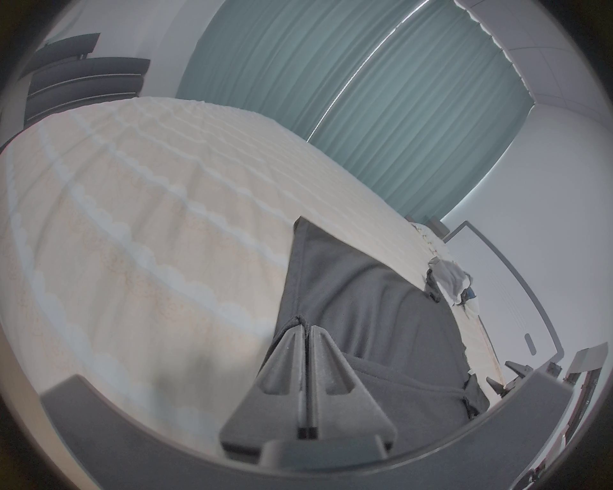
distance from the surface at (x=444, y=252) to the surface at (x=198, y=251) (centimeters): 145.6
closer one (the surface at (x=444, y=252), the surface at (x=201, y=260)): surface at (x=201, y=260)
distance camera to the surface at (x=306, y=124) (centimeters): 134.9
